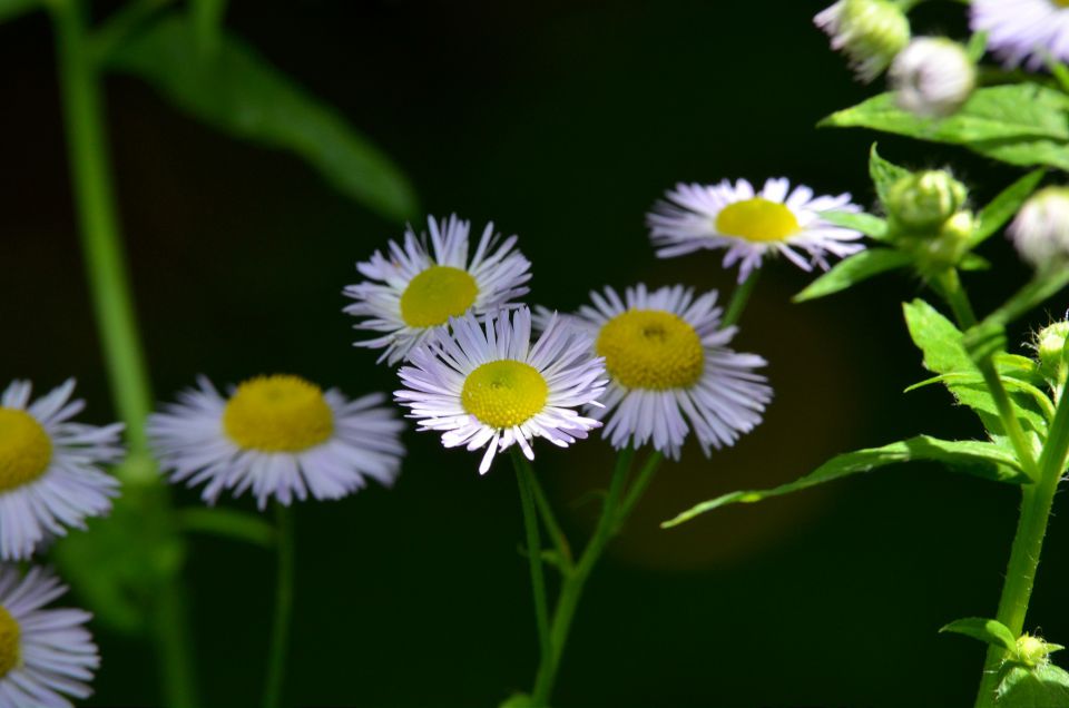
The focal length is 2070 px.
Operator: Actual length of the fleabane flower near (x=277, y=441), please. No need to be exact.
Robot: 0.02 m
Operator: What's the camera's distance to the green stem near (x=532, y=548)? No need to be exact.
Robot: 0.14 m
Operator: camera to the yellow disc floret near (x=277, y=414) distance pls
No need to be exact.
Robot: 0.17 m
